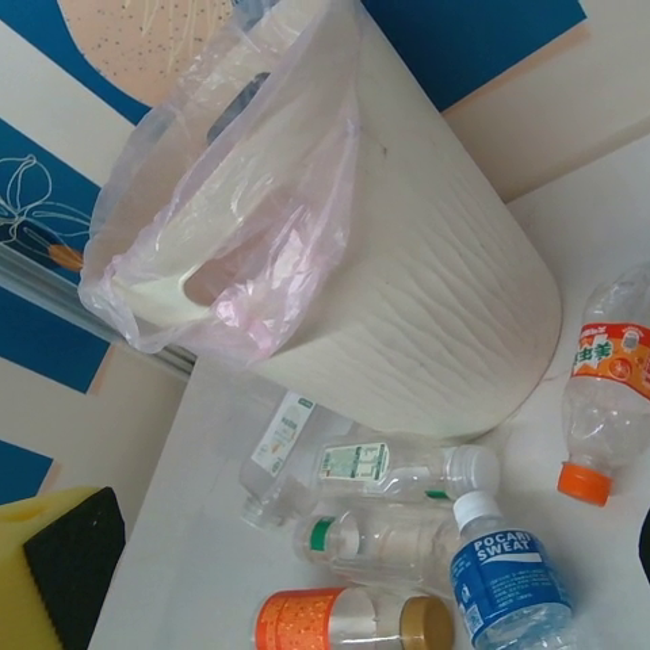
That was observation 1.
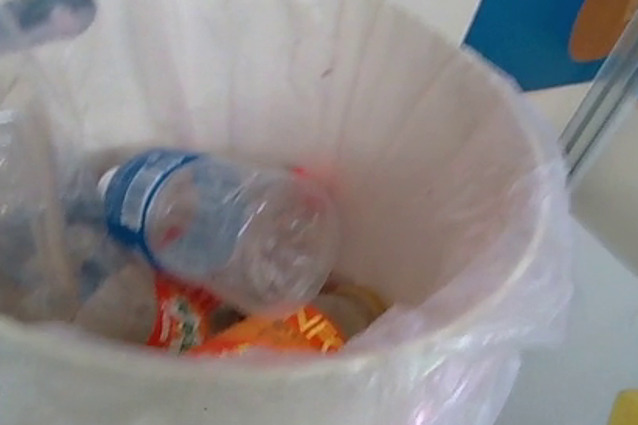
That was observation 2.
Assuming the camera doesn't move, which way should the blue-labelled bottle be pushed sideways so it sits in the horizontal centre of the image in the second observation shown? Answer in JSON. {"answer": "right"}
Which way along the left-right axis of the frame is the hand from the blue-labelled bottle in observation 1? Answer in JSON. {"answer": "left"}
